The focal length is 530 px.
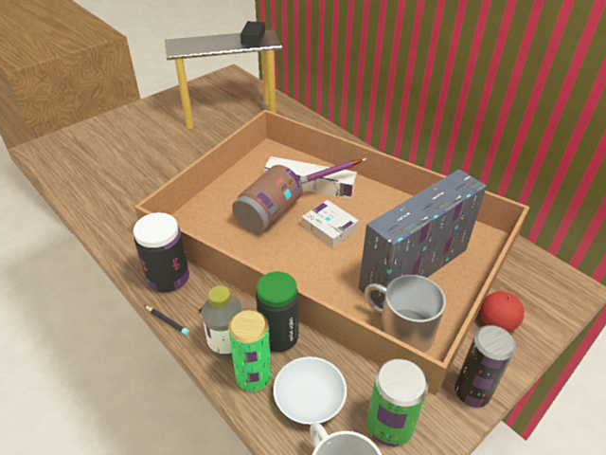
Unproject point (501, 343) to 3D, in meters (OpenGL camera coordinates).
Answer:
(0.257, -0.150, -0.683)

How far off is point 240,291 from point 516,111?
2.039 feet

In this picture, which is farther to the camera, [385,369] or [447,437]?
[447,437]

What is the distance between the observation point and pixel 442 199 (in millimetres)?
850

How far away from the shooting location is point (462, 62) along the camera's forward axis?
1049mm

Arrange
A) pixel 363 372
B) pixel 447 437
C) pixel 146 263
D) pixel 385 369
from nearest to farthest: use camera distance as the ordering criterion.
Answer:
pixel 385 369, pixel 447 437, pixel 363 372, pixel 146 263

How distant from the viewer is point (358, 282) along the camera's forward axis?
926mm

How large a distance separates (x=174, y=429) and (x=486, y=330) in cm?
106.9

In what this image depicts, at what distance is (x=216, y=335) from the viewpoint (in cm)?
77.4

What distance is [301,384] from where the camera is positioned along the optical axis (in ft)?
2.567

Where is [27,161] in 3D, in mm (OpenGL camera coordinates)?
(-614, 147, -1177)

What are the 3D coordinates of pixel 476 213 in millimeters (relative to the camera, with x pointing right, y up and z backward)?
(302, 24, -916)

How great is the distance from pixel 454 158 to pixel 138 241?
2.345ft

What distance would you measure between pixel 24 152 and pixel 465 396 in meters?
1.061

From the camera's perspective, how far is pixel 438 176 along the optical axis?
1.031m

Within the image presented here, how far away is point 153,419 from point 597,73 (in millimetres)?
1359

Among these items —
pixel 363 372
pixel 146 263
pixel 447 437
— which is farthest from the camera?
pixel 146 263

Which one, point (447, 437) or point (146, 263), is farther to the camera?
point (146, 263)

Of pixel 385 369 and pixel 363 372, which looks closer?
pixel 385 369

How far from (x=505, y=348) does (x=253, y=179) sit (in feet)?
2.092

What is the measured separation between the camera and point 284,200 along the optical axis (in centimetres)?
99.8

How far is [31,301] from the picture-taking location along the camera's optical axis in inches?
70.47

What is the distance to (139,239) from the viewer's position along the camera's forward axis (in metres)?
0.827
